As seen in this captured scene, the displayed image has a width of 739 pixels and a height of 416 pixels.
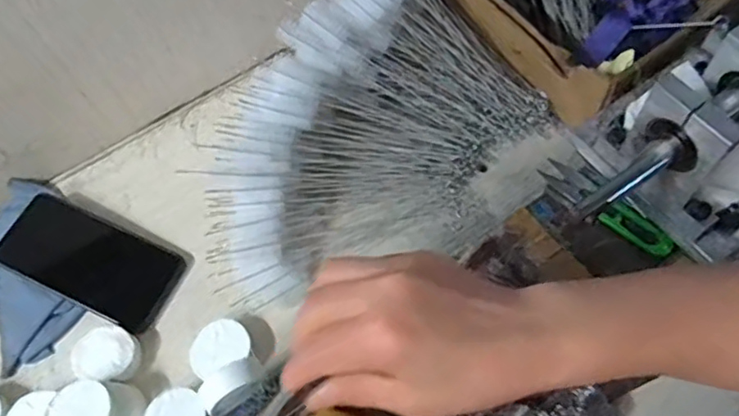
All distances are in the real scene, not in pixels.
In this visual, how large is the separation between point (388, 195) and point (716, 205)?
0.852 feet

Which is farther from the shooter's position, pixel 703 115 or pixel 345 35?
pixel 345 35

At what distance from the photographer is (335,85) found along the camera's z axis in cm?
55.5

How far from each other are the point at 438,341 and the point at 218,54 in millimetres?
449

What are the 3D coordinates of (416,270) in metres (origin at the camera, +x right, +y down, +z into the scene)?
(0.022, 0.030, 0.283)

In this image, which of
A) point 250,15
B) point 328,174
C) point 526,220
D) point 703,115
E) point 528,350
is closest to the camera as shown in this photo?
point 528,350

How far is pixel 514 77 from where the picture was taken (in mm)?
596

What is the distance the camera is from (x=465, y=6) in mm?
597

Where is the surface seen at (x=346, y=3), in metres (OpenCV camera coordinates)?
(-0.020, -0.184, 0.538)

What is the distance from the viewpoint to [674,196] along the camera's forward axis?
427 mm

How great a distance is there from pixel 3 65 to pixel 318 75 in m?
0.261

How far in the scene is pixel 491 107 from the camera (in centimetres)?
56.9

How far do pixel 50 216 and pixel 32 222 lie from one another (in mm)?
16

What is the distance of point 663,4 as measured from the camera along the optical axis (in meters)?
0.567

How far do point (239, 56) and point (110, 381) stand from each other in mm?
339

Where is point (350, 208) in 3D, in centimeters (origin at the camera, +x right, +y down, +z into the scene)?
(-1.7, 0.0, 54.0)

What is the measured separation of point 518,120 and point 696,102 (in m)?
0.211

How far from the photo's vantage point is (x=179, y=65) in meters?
0.594

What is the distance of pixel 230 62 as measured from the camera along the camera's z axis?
626 mm

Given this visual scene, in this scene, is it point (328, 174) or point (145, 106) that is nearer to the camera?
point (328, 174)

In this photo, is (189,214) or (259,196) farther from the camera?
(189,214)

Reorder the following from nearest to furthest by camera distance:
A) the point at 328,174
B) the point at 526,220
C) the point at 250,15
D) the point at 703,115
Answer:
the point at 703,115, the point at 526,220, the point at 328,174, the point at 250,15

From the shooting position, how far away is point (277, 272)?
512mm
